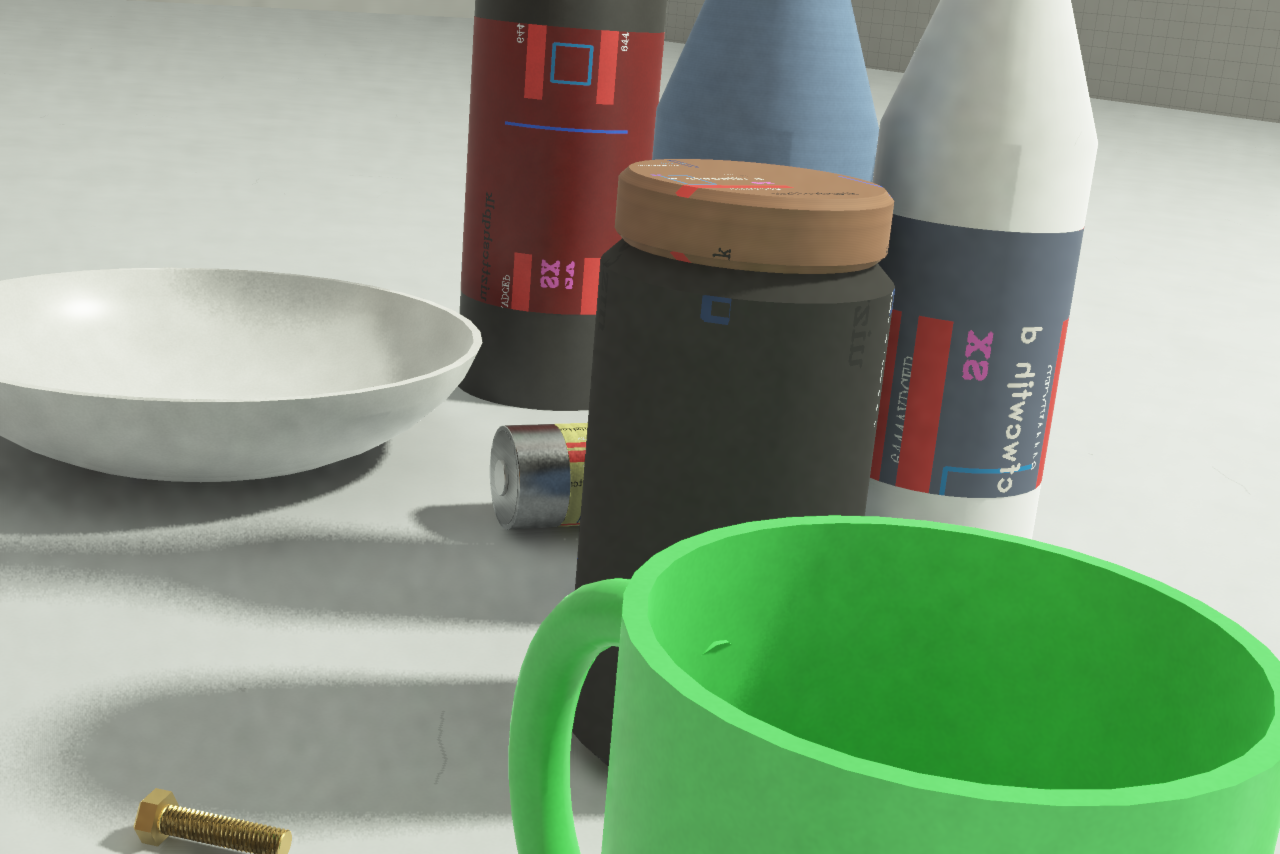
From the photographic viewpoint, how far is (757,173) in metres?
0.331

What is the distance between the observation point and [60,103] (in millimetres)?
1498

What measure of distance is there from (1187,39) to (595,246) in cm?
262.1

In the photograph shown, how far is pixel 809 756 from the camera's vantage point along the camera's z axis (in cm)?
15.0

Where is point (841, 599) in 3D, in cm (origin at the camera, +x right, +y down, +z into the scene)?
(2.9, 2.5, 22.0)

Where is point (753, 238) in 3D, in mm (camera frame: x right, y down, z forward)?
(22, -37, 299)

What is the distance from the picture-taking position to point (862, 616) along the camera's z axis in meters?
0.222

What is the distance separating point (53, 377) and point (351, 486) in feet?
0.439

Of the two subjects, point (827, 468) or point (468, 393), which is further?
point (468, 393)

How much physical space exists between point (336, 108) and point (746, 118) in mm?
1360

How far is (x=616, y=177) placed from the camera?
0.599m

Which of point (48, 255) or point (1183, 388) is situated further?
point (48, 255)

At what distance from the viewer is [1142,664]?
20.5 cm

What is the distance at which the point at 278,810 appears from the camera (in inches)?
12.55

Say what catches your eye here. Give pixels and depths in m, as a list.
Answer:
- bowl (218,358): 0.603 m

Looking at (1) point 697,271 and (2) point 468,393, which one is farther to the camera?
(2) point 468,393

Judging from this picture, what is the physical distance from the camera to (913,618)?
222mm
